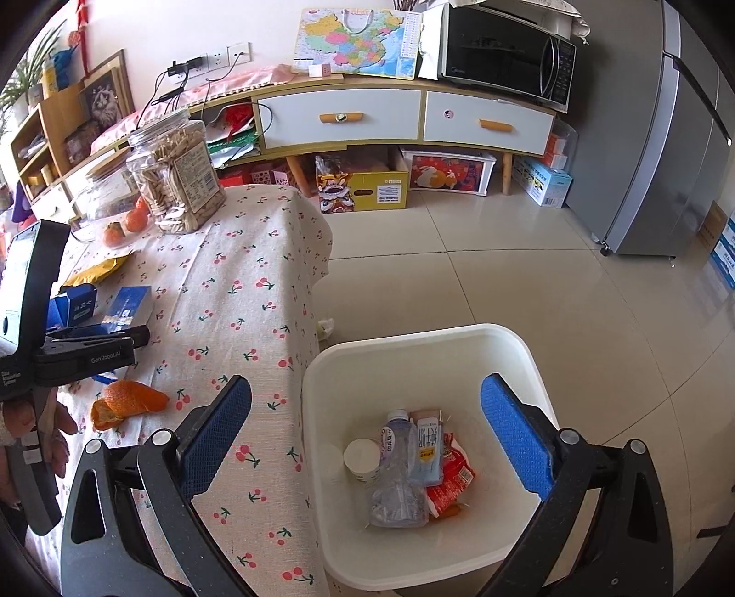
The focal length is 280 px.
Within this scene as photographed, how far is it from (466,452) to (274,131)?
91.4 centimetres

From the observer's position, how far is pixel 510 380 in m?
0.273

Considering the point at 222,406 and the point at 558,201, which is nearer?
the point at 222,406

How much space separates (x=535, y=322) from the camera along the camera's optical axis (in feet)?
1.954

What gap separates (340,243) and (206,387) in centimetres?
63.2

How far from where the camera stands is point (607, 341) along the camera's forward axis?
1.789ft

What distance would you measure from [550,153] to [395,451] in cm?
113.4

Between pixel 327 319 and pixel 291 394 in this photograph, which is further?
pixel 327 319

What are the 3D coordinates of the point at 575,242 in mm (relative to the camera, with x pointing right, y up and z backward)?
(750, 208, -805)

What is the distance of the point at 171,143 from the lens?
0.227 meters

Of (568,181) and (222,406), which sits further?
(568,181)

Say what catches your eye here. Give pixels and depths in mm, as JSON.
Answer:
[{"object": "plastic bottle", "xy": [397, 478], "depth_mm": 343}, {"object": "white trash bin", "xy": [519, 350], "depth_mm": 258}]

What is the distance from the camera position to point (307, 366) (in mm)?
245

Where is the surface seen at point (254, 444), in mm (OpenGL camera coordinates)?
(-75, -95, -159)

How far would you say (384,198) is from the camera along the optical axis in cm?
84.0

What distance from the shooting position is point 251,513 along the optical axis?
128 millimetres

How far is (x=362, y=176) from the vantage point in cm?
78.3

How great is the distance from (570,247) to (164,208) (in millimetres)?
1086
